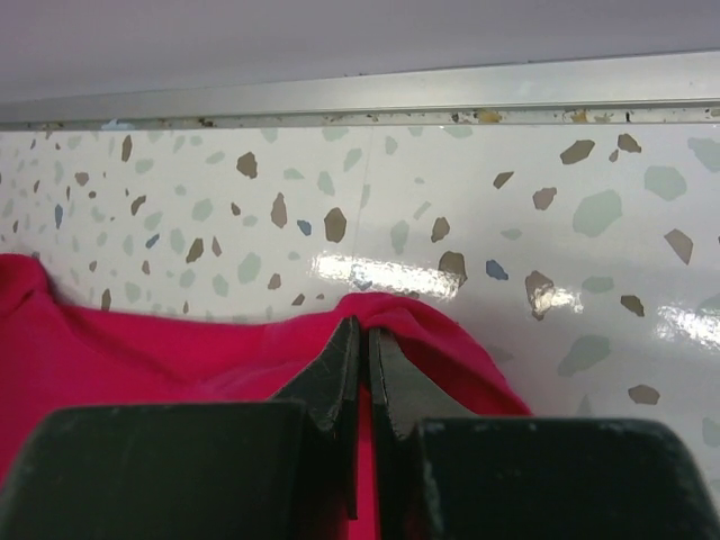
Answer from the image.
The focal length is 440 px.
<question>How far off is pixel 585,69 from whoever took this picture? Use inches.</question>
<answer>7.3</answer>
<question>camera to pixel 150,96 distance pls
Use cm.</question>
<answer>32.7</answer>
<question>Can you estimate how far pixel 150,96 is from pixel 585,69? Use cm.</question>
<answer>29.5</answer>
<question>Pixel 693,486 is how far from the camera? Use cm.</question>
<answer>3.1</answer>
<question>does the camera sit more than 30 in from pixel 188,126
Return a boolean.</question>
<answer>False</answer>
